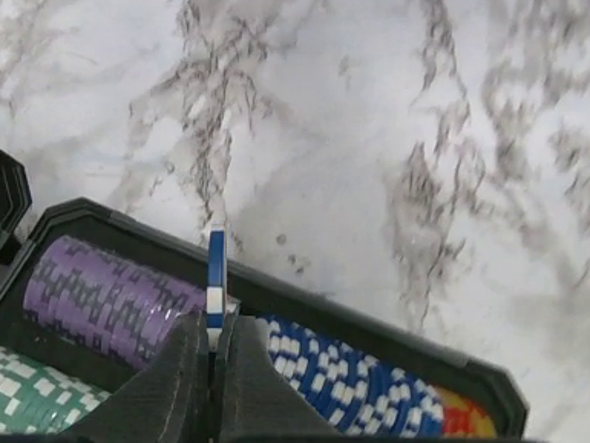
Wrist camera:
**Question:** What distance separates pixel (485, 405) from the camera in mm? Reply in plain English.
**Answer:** 232 mm from the camera.

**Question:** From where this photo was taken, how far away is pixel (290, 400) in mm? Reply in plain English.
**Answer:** 90 mm from the camera.

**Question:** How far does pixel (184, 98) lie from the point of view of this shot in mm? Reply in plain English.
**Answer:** Roughly 345 mm from the viewpoint.

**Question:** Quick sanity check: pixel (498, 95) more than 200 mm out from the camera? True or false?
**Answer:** True

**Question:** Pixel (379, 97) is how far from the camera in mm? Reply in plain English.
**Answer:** That's 362 mm.

